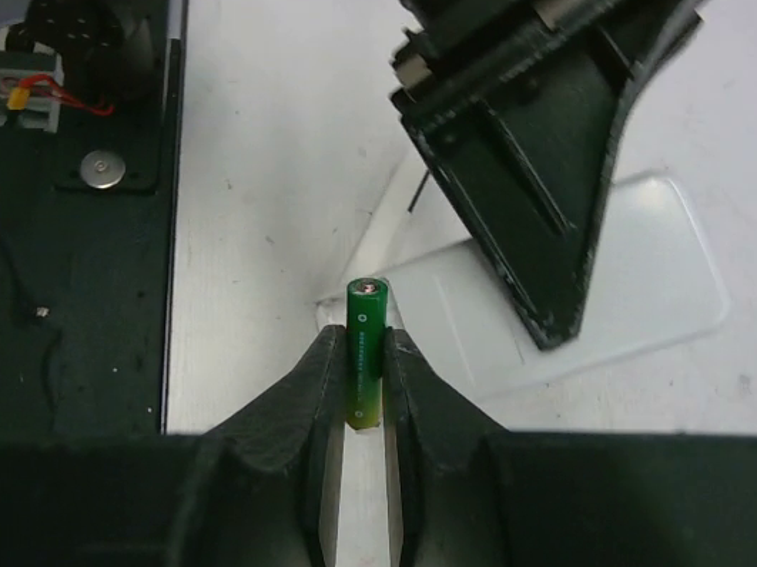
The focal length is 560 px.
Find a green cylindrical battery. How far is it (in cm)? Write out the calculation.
Position in the image: (367, 295)
Opposite edges: (367, 279), (367, 428)
Size in pixels = 428 − 279 = 149 px
Actual size ≈ 3.9 cm
Distance from the camera = focal length × actual size / size in pixels = 560 × 3.9 / 149 = 14.7 cm
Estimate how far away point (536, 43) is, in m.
0.157
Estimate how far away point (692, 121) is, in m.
0.521
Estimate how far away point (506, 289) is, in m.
0.178
